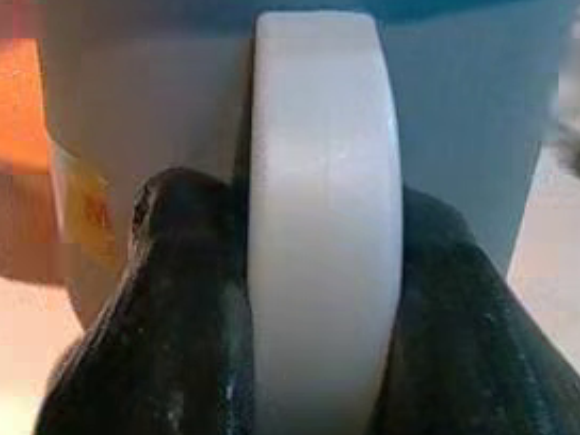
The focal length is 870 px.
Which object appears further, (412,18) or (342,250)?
(412,18)

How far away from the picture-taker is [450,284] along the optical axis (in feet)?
0.234

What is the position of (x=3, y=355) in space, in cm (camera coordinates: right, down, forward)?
(-8.5, 4.1, 25.7)

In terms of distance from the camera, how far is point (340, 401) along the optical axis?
0.073 metres

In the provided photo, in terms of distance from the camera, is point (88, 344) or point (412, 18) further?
point (412, 18)

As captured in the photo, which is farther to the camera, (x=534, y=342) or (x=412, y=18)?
(x=412, y=18)

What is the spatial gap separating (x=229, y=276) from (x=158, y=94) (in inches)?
1.60

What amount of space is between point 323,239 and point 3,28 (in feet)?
1.240

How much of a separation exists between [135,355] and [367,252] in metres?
0.020

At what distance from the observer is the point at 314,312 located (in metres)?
0.070

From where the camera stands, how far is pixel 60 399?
2.51 inches

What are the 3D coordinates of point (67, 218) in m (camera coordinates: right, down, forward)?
(-0.035, 0.000, 0.135)

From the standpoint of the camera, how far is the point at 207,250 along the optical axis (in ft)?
0.243

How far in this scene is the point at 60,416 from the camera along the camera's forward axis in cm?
6.3

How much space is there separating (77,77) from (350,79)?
4.7cm

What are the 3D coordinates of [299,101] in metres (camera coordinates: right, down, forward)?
(0.001, -0.010, 0.078)

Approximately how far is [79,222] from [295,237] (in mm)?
69

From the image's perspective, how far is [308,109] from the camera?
0.077 metres

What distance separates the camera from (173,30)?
0.099 meters

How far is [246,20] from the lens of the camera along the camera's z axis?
0.095 m

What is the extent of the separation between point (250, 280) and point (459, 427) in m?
0.020
